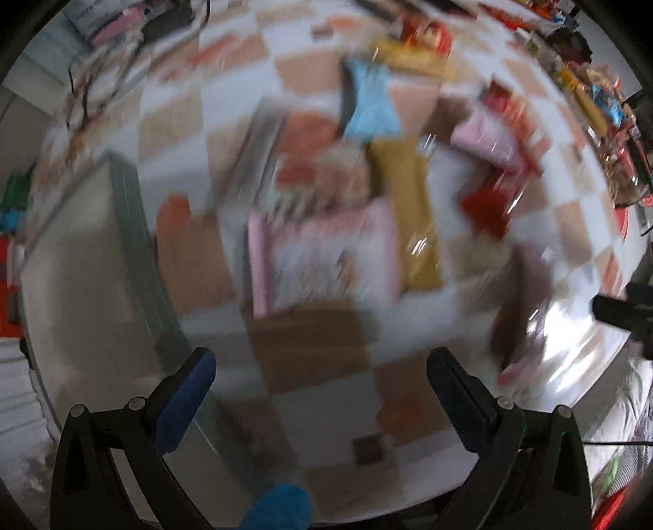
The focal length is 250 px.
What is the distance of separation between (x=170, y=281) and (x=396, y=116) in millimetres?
203

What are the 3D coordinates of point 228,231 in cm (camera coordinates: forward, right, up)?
(15.5, -6.0, 3.0)

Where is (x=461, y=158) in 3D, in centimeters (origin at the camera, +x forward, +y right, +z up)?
(15.0, 10.6, 8.9)

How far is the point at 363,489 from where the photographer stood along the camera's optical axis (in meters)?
0.14

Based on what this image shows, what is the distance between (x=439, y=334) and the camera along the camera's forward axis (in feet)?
0.49

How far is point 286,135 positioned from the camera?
0.506ft

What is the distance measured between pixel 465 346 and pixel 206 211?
7.88 inches

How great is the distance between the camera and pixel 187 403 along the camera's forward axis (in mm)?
75

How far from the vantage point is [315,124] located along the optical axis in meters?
0.15

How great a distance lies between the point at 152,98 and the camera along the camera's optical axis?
0.525 ft

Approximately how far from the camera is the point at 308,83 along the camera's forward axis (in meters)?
0.16

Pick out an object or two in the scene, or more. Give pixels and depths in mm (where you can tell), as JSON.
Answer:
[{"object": "checkered table", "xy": [310, 367], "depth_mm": 150}, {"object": "pink snack pack", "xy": [327, 261], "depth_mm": 149}, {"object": "light blue pack", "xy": [372, 102], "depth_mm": 149}, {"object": "mustard-yellow pack", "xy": [412, 212], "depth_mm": 148}, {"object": "pale bin", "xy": [86, 277]}]

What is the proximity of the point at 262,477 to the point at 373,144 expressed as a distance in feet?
0.85

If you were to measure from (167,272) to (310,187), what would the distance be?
11.5 cm

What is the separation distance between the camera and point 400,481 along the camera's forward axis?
0.14 m
